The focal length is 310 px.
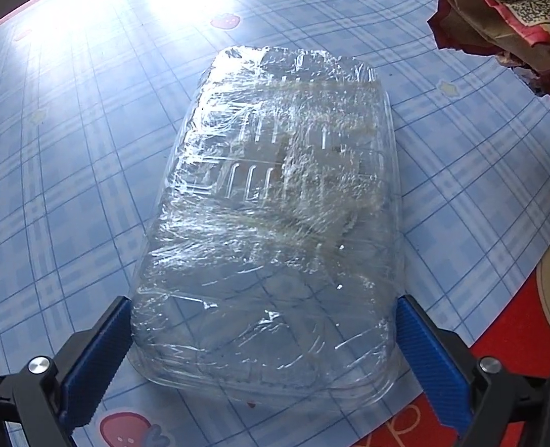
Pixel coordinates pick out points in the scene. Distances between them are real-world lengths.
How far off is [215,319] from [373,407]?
74 millimetres

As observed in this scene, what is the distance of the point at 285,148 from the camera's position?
4.95 inches

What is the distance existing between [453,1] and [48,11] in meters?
0.45

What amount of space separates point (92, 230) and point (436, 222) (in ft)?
0.56

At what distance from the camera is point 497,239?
0.14 metres

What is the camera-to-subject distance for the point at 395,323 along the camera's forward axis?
0.10 m

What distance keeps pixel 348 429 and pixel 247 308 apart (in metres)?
0.07

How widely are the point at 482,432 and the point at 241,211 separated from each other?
102 millimetres

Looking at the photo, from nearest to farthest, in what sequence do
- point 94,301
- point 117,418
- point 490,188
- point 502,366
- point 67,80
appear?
point 502,366 → point 117,418 → point 94,301 → point 490,188 → point 67,80

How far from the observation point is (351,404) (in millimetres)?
106

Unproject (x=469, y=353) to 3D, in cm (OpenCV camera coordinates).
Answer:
(5.7, 3.8, 7.2)

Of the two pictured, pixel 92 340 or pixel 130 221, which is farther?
pixel 130 221

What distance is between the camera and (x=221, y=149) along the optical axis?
12.6 cm

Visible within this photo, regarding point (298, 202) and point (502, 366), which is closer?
point (502, 366)

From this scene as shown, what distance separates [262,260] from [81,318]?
8.9cm

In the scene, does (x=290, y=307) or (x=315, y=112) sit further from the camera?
(x=315, y=112)

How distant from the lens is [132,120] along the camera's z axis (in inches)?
6.45

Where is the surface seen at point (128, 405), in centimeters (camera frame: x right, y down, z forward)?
(-6.0, 7.6, 10.3)

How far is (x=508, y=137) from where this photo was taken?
0.558 ft

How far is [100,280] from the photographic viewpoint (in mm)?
125

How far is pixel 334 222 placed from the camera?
11.2 centimetres

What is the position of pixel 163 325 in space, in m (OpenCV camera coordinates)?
(-0.038, 0.035, 0.098)

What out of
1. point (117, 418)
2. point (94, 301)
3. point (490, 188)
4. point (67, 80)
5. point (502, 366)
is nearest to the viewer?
point (502, 366)
